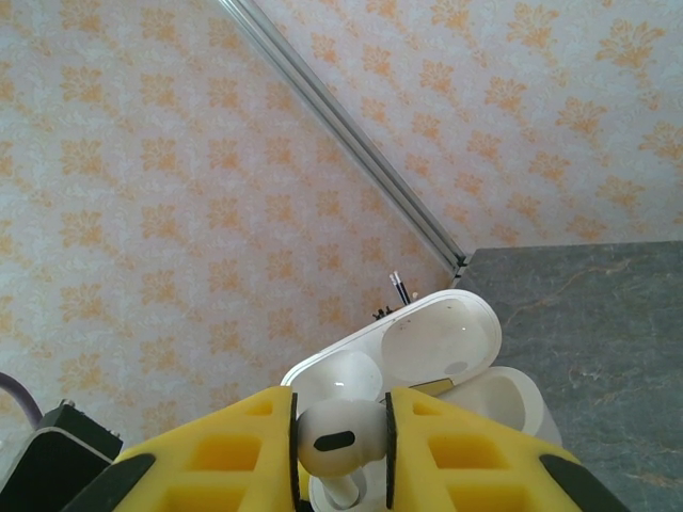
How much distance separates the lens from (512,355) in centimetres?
60.3

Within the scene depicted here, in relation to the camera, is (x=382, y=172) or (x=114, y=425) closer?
(x=114, y=425)

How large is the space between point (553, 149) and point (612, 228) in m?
0.15

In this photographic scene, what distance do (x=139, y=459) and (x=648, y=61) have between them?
52.9 centimetres

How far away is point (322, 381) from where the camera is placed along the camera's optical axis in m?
0.11

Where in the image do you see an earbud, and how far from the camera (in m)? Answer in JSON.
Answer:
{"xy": [336, 435], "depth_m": 0.081}

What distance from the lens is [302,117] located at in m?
0.72

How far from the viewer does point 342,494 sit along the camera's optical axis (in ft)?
0.32

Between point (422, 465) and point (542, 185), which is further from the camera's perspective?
point (542, 185)

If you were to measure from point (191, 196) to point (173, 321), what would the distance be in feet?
0.60

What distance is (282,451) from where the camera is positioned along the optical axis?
6.4cm

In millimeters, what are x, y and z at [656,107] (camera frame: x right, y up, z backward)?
(330, 154, -439)

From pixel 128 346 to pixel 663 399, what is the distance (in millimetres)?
646

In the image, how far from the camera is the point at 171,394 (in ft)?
1.95

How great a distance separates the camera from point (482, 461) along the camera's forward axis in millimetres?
70

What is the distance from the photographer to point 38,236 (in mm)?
516

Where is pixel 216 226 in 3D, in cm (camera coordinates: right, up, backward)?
(-19.7, 3.9, -63.4)

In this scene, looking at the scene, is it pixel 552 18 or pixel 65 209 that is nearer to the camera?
pixel 552 18
